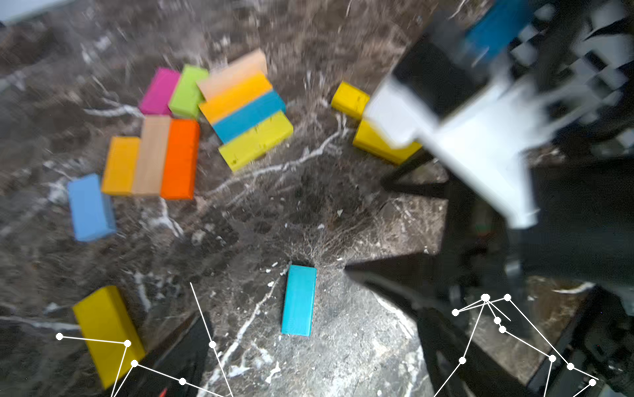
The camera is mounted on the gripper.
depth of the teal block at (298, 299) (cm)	22
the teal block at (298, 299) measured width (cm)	3
